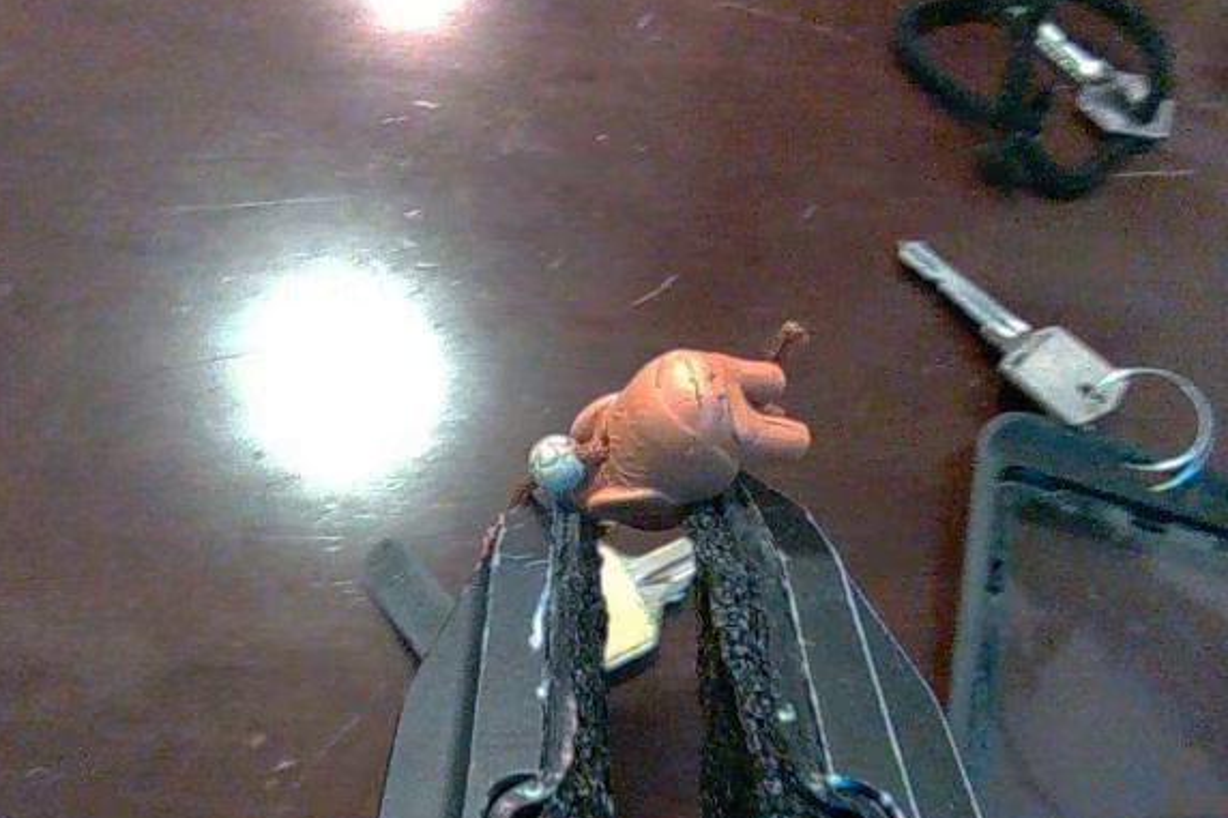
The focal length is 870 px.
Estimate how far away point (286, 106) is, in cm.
17.9
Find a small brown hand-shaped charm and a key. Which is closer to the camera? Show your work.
Small brown hand-shaped charm: pixel (662, 445), depth ~ 8.7 cm
Key: pixel (1044, 361), depth ~ 15.7 cm
Compare the depths: 8.7 < 15.7
Closer: small brown hand-shaped charm
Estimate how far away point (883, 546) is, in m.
0.140
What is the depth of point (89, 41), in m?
0.184
